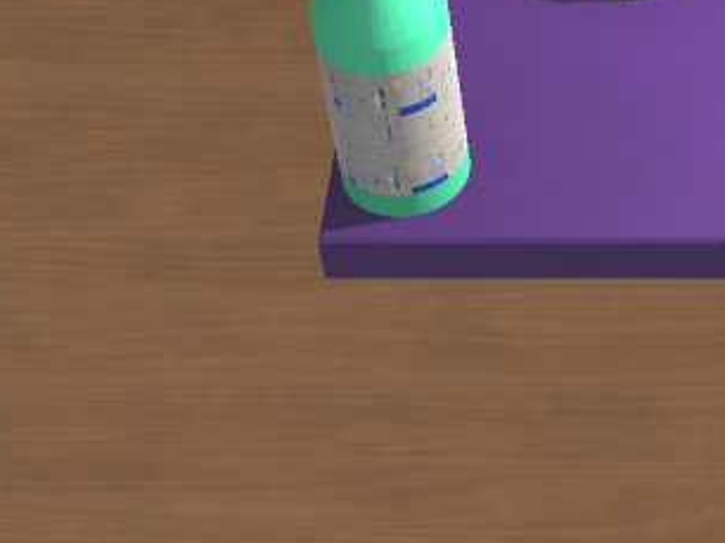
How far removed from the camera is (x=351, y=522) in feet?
6.553

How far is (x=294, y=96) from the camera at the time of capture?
2.337m

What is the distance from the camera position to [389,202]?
3.978 feet

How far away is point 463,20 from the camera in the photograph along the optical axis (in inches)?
51.52

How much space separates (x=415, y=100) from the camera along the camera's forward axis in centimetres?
116.4

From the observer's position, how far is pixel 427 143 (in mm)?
1186
